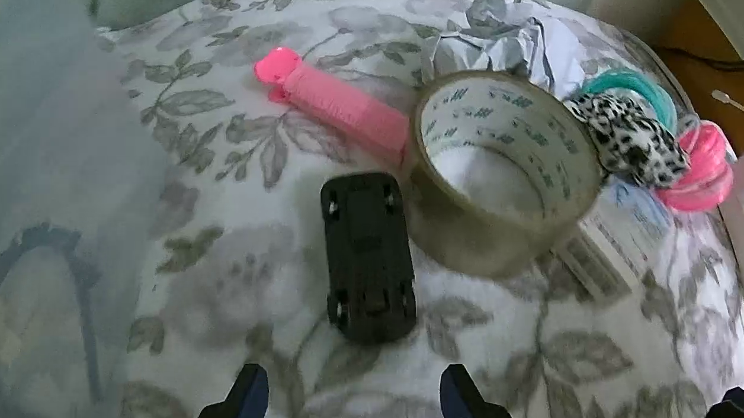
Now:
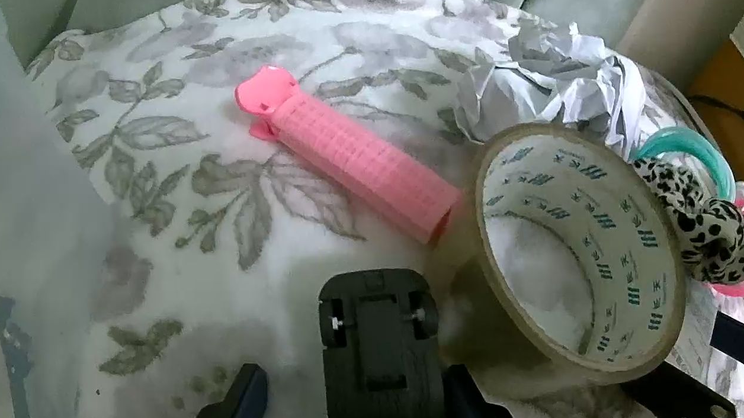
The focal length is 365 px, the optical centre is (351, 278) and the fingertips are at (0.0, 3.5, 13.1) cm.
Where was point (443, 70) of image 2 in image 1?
[418, 40]
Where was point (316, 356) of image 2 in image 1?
[321, 238]
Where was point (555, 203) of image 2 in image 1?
[501, 131]
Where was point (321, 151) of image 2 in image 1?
[319, 105]
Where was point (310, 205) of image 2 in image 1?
[315, 143]
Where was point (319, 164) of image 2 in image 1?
[319, 115]
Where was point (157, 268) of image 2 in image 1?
[203, 194]
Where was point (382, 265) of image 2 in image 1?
[364, 172]
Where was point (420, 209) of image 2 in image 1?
[392, 141]
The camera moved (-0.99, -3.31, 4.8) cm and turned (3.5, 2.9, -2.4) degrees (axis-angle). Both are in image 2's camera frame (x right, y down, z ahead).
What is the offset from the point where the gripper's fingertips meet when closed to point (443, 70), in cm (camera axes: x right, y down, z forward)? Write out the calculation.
In image 1: (418, 40)
Lens distortion: too large to triangulate
Depth by eye ≈ 18.4 cm
Right of the camera ≈ 5.4 cm
Down from the camera ≈ -12.2 cm
Offset = (right, down, depth) - fingertips = (5.4, -12.2, 18.4) - (0.0, 3.5, 13.1) = (5.4, -15.7, 5.3) cm
Between the fingers? no
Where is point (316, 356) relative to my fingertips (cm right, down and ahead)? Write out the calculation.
In image 1: (321, 238)
Lens distortion: small
With the camera's turn undone = (321, 238) rotated by (-3.5, -2.9, 2.4) degrees = (304, 259)
Shift in y = 259 - 356 = -97 px
Pixels from centre = 259 - 278 = -19 px
Depth = (focal length · move down - pixels from centre · move ahead) / shift = (365 · (-3.31) - (-19) · 4.8) / (-97) = (-1208.15 - (-91.2)) / (-97) = -1116.95 / (-97) = 11.5 cm
Right of the camera = (x - centre x) · depth / focal length = (316 - 351) · 11.5 / 365 = -1.1 cm
Down from the camera = (y - centre y) · depth / focal length = (356 - 278) · 11.5 / 365 = 2.5 cm
Offset = (right, down, depth) - fingertips = (-1.1, 2.5, 11.5) - (0.0, 3.5, 13.1) = (-1.1, -1.0, -1.6) cm
Between the fingers? maybe
